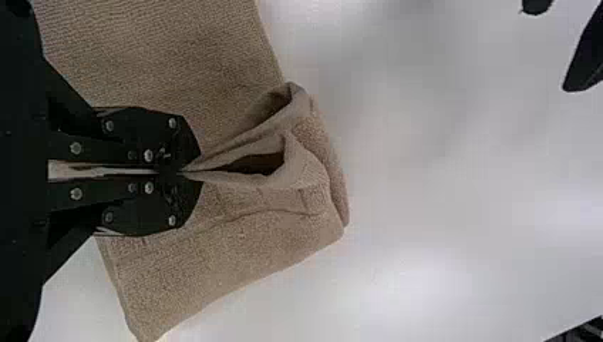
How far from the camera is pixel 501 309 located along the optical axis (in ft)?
1.268

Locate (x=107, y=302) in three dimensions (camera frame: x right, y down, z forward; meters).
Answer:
(-0.160, 0.107, 0.246)

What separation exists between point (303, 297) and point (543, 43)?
0.380m

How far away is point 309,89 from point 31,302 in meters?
0.223

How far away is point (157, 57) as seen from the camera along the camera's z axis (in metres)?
0.218

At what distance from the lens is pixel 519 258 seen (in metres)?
0.383

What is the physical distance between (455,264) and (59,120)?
1.240 ft

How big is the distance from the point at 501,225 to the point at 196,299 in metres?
0.343

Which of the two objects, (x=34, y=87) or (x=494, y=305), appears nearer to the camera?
(x=34, y=87)

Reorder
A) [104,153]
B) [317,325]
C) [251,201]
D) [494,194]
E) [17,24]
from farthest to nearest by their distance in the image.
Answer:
[494,194] > [317,325] > [251,201] > [104,153] > [17,24]

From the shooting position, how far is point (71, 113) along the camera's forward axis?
128mm

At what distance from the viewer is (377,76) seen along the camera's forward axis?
288mm

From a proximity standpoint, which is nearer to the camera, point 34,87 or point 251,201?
point 34,87

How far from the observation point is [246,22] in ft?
0.772

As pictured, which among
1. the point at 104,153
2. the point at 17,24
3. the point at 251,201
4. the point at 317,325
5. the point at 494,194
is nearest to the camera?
the point at 17,24

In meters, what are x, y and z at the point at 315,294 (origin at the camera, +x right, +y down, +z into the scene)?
(0.009, 0.122, 0.303)

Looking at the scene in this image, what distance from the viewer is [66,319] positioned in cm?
23.9

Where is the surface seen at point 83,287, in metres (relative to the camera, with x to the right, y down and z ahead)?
(-0.174, 0.092, 0.239)

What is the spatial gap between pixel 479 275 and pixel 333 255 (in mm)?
197

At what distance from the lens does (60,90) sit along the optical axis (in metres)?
0.123

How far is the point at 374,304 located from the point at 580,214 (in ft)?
1.029

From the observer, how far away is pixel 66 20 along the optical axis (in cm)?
19.7
